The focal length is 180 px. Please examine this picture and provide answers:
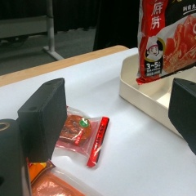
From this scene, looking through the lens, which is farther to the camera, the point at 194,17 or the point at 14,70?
the point at 14,70

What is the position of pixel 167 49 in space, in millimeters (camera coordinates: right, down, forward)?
(113, -79, 283)

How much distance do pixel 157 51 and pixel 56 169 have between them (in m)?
0.240

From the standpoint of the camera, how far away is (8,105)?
367mm

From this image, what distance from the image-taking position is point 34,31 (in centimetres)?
174.3

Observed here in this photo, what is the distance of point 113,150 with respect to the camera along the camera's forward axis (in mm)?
309

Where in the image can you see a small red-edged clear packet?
(82,131)

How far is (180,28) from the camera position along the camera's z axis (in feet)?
0.884

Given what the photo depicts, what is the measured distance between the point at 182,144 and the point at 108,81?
0.795ft

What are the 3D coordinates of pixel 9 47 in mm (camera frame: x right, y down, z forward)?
(-964, -549, 1984)

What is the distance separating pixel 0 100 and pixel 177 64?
14.18 inches

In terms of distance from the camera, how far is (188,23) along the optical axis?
272mm

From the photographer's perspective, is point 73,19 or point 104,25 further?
point 73,19

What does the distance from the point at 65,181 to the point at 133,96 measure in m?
0.217

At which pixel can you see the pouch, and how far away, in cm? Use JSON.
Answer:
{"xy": [175, 37], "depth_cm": 27.5}

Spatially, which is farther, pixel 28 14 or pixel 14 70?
pixel 28 14

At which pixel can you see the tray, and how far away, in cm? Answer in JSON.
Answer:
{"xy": [139, 95], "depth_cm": 37.2}

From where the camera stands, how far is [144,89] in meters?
0.418

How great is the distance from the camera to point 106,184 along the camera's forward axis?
262 mm

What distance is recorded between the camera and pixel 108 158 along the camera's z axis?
295mm
